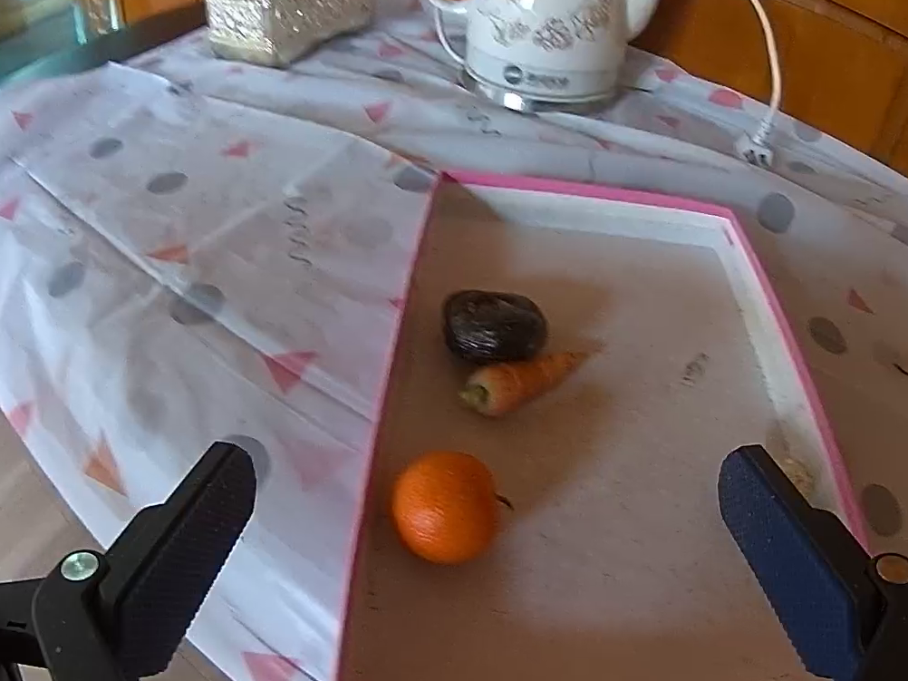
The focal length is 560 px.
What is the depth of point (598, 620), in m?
0.168
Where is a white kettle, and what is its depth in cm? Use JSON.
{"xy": [553, 13], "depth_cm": 41.9}
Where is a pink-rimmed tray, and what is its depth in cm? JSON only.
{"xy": [613, 639], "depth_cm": 16.3}
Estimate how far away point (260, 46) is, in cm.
50.4
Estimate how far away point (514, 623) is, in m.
0.166
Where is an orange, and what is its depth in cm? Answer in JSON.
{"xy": [442, 504], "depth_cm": 16.4}
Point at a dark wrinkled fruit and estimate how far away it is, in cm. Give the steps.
Pixel: (487, 328)
Opposite edges: (444, 327), (547, 327)
Size in pixels = 547 - 444 = 103 px
Physical size ≈ 4.5 cm
Distance from the camera = focal length * physical size / size in pixels = 560 * 4.5 / 103 = 24.5 cm
